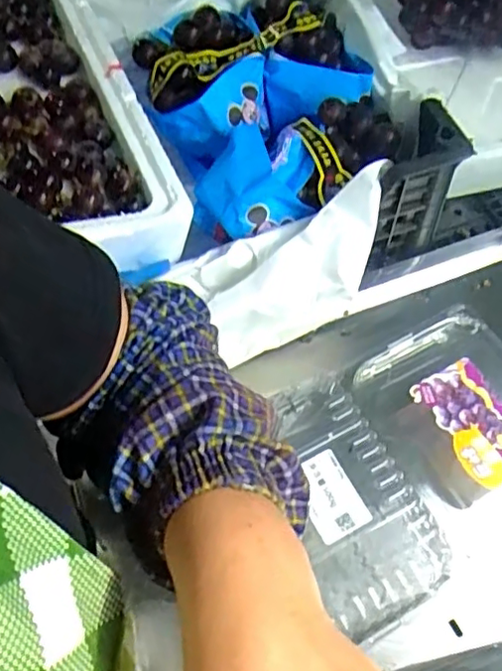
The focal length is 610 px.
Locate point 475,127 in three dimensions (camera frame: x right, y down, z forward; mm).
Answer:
(275, -254, 737)

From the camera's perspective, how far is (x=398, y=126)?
0.561m

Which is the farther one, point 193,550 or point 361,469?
point 361,469

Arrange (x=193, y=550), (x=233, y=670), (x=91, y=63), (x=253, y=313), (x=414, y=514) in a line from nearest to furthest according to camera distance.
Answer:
(x=233, y=670)
(x=193, y=550)
(x=414, y=514)
(x=253, y=313)
(x=91, y=63)

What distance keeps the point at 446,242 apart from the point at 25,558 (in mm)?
527

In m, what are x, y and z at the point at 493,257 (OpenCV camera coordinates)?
(0.256, -0.082, 0.641)

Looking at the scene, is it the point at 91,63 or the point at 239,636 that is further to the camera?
the point at 91,63

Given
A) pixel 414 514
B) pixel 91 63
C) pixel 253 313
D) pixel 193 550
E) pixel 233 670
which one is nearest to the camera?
pixel 233 670

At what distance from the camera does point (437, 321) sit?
588mm

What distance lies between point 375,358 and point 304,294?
13.1cm

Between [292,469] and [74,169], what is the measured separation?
0.327 metres

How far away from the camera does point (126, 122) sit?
0.524 meters

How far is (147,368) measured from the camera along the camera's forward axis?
0.341 meters

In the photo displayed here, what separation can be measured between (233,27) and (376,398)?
39.7 centimetres

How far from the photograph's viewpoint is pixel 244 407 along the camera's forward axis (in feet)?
1.015

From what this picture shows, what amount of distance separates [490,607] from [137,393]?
0.371m

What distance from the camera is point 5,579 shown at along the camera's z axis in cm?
23.1

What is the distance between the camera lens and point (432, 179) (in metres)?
0.525

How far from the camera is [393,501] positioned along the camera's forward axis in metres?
0.457

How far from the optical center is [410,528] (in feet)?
1.477

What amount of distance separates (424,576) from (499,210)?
0.407 meters

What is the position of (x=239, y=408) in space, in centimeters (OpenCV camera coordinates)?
(-0.6, 3.6, 30.6)

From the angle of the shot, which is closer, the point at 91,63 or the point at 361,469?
the point at 361,469
